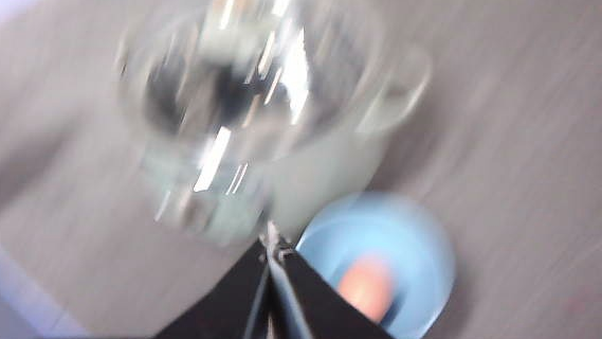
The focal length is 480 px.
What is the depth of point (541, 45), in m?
0.579
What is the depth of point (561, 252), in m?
0.409
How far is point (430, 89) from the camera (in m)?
0.564
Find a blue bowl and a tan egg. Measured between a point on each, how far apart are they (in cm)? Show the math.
Blue bowl: pixel (382, 226), depth ≈ 41.2 cm
Tan egg: pixel (365, 285), depth ≈ 37.8 cm
Difference across the image ≈ 4.7 cm
Depth difference = 41.2 - 37.8 = 3.4 cm
Distance = √(difference across the image² + depth difference²) = √(4.7² + 3.4²) = 5.8 cm
